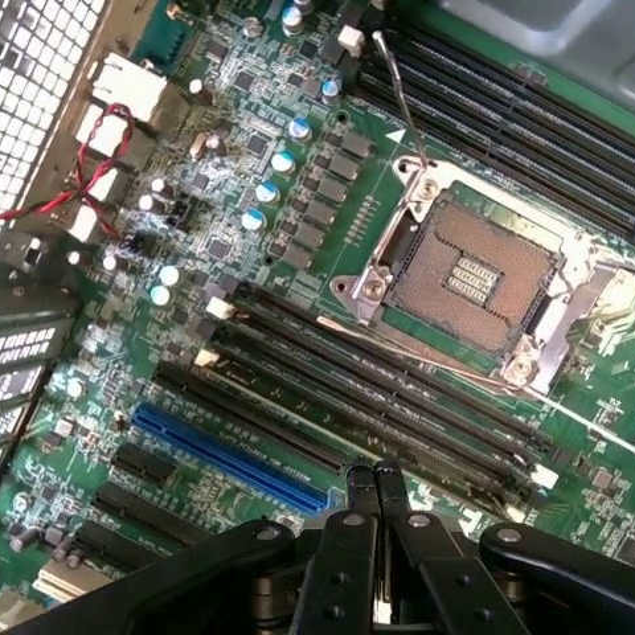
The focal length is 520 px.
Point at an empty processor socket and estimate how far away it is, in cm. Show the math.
Pixel: (475, 277)
Opposite edges: (412, 247), (535, 310)
Apparent size = √((535 − 412)² + (310 − 247)²) = 138 px
Actual size ≈ 5.7 cm
Distance = focal length × actual size ÷ apparent size = 520 × 5.7 ÷ 138 = 21.5 cm
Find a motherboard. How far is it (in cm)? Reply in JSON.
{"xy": [245, 171], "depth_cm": 21.7}
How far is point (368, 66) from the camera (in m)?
0.21
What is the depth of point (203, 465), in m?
0.23
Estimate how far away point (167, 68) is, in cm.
21.3
